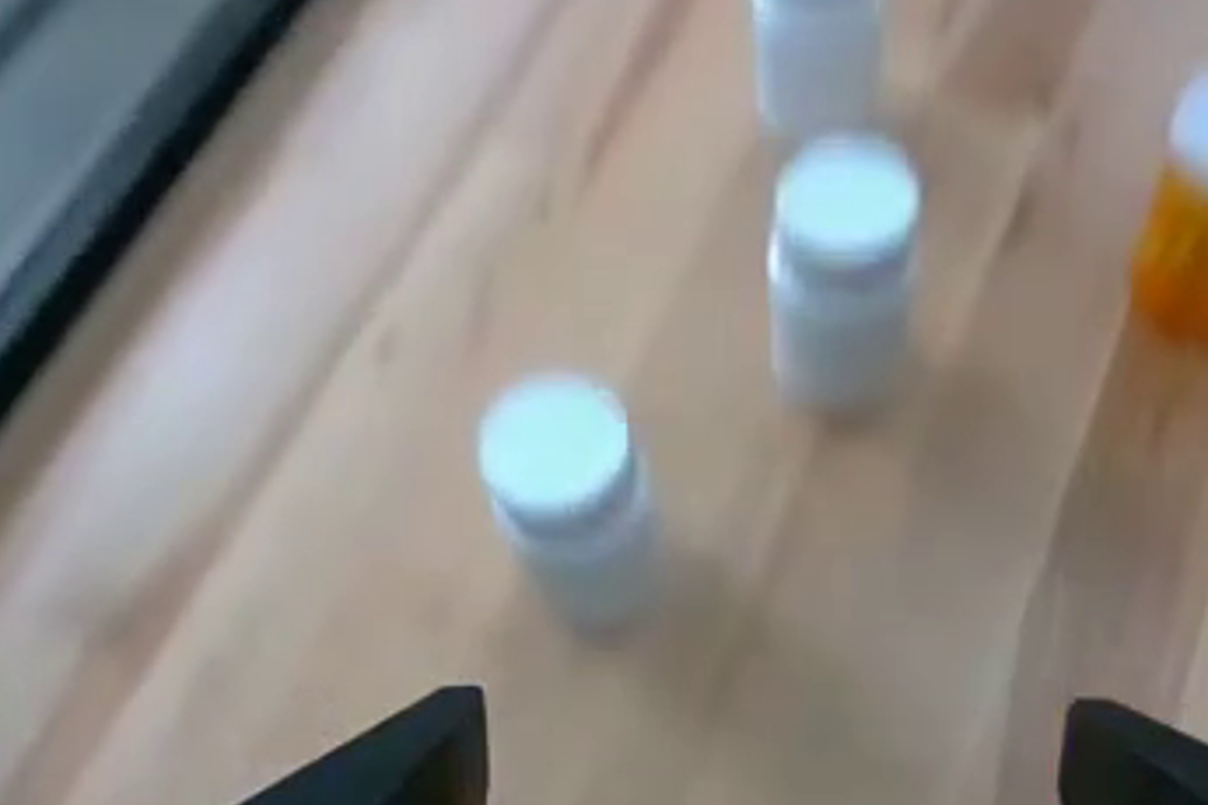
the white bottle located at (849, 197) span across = 0.036 metres
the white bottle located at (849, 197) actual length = 0.076 metres
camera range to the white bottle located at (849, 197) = 0.278 metres
